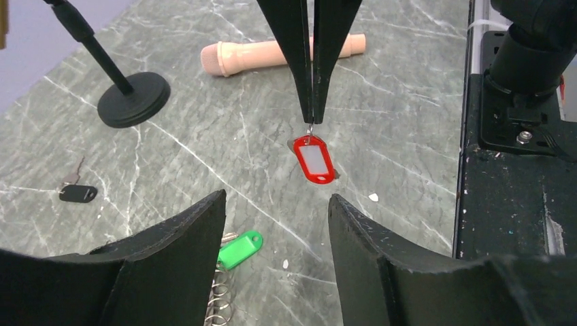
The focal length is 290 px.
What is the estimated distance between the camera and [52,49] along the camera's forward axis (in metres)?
0.56

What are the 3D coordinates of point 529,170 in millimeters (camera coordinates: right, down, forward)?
(228, 5, 273)

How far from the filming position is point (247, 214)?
302mm

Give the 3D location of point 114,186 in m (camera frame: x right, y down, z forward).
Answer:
(-0.212, 0.027, 0.358)

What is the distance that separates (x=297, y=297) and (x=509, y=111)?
0.28m

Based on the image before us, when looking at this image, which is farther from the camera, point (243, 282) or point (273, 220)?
point (273, 220)

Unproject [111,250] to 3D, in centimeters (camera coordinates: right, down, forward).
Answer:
(-4.5, 2.2, 7.4)

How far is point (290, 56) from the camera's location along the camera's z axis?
13.5 centimetres

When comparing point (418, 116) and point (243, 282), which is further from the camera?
point (418, 116)

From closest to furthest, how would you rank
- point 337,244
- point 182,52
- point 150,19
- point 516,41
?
point 337,244 < point 516,41 < point 182,52 < point 150,19

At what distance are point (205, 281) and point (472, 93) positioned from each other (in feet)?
1.18

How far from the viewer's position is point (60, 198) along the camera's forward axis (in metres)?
0.36

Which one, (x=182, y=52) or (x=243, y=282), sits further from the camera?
(x=182, y=52)

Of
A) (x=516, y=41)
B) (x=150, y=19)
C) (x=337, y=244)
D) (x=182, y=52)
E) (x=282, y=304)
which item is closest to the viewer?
(x=337, y=244)

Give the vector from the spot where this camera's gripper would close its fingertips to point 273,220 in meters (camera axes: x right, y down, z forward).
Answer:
(-0.008, 0.038, 0.144)

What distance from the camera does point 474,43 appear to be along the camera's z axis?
387mm

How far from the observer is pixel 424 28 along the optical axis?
1.422 ft

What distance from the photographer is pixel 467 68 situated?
14.49 inches

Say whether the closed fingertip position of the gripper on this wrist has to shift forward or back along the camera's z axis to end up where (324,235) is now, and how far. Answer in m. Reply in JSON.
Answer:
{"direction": "forward", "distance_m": 0.126}

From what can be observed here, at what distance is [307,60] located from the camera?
0.14m

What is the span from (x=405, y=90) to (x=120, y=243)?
0.36 metres

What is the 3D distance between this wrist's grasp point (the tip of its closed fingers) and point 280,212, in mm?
151

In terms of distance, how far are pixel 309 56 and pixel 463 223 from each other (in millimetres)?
215

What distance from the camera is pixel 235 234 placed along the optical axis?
28.9 cm

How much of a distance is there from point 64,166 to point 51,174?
1.9 cm

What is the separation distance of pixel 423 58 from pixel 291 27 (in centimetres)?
33.8

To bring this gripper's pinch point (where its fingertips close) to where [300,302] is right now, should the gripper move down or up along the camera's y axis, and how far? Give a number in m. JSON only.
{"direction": "down", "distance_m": 0.098}
